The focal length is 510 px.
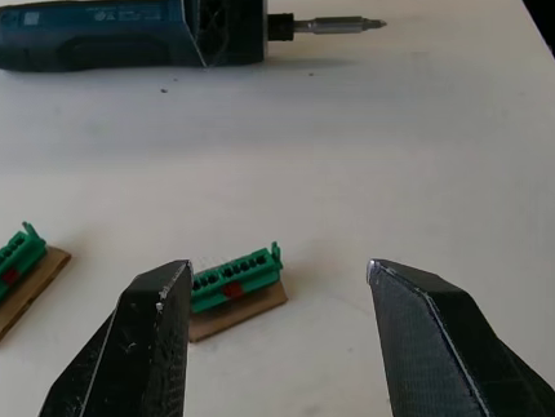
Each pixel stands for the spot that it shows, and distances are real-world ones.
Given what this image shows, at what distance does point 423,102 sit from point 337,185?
0.255 ft

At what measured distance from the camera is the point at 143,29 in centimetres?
27.6

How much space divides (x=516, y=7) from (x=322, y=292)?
251mm

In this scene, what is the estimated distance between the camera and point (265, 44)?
0.942ft

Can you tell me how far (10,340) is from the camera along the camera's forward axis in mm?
192

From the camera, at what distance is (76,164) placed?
252 millimetres

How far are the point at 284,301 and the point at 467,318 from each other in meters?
0.135

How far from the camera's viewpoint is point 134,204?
236 mm

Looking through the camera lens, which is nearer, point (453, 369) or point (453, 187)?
point (453, 369)

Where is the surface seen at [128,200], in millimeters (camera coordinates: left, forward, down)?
(71, 237, -4)

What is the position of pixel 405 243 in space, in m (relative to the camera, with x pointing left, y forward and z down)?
(-0.055, 0.224, 0.015)

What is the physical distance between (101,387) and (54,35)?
26.5cm

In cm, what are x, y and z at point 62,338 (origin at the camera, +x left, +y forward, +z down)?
(8.6, 19.3, 5.2)

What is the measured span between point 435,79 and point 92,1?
0.644 feet

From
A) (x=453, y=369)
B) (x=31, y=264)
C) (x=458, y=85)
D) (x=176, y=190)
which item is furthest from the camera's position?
(x=458, y=85)

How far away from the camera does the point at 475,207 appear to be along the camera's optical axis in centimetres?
23.8

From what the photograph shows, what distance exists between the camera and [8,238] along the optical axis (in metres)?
0.223

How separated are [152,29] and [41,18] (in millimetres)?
63

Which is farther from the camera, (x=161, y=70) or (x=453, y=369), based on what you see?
(x=161, y=70)

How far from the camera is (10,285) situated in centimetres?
19.6

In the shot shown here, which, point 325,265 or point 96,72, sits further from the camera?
point 96,72

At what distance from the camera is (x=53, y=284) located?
208 mm

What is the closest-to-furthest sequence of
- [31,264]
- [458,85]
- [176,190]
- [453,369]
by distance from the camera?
[453,369], [31,264], [176,190], [458,85]
